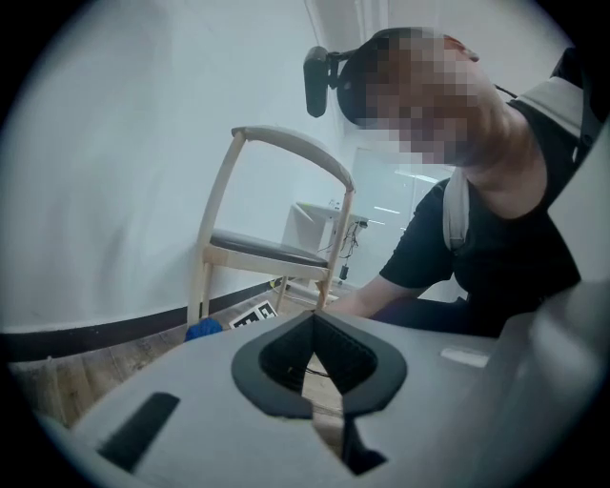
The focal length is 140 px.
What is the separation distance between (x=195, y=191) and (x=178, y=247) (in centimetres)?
21.0

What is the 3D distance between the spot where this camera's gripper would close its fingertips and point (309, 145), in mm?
307

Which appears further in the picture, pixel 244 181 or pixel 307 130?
pixel 307 130

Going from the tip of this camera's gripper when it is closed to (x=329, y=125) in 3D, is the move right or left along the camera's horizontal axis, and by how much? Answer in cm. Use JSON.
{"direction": "right", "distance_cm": 23.8}

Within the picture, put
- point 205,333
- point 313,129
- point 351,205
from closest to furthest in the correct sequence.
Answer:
point 205,333 → point 351,205 → point 313,129

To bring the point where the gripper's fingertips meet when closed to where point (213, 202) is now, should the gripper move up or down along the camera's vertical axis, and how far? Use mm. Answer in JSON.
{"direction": "up", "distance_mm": 136}

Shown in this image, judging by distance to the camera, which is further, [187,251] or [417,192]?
[417,192]

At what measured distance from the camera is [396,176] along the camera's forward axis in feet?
6.44

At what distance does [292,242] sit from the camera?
1.32 meters

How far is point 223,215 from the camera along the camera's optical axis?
577 millimetres

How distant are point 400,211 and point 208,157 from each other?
7.682 ft

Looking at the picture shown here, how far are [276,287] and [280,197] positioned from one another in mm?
742

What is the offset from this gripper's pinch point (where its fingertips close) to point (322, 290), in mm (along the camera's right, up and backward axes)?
(34, -88, -315)

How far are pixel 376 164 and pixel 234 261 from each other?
8.349 feet

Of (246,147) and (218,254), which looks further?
(246,147)

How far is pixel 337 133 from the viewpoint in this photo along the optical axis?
5.983ft

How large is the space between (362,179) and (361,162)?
0.32 meters

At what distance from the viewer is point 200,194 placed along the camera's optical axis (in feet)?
1.46

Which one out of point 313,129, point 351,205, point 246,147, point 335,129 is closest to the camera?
point 351,205

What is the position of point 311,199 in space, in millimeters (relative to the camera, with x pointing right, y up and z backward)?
(27, 475, -1501)

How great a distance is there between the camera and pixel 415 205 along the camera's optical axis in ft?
6.17

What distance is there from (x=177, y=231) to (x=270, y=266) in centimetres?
37.8

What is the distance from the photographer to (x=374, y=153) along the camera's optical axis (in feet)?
6.76

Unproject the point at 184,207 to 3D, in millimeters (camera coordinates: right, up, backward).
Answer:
(-428, 127, -398)

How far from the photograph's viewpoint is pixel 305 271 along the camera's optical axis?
1.240 feet

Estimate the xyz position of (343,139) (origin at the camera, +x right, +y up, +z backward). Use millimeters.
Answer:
(618, 1855, -2193)

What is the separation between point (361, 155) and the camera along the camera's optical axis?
211.5cm
